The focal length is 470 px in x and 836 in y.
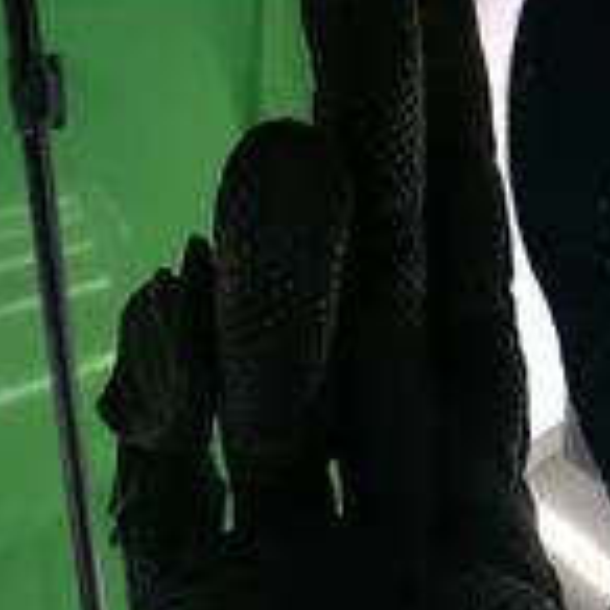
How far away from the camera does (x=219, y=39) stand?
1.253 metres

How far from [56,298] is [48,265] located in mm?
16

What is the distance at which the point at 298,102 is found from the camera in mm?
1384

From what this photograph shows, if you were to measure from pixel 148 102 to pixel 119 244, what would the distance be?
0.211m

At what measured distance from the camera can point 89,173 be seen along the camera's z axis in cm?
114.6

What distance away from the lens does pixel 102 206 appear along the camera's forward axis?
116.8 cm

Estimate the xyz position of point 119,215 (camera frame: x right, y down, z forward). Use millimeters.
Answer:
(-457, -125, 1188)

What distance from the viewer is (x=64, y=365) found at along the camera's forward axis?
0.392 meters

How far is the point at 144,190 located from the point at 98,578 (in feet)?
2.804

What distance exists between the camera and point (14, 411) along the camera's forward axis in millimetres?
1183

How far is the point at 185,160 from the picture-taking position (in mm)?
1245

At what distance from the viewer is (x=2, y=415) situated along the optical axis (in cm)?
117.1

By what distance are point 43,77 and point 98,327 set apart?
0.915 meters

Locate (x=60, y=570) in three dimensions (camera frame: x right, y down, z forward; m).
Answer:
(-0.636, 0.390, 1.269)

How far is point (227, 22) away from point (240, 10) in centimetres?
4.1

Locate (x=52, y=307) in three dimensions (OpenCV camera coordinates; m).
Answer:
(-0.199, 0.001, 0.382)

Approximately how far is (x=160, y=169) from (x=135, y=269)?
157 millimetres

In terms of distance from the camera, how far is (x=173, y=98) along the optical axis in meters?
1.210
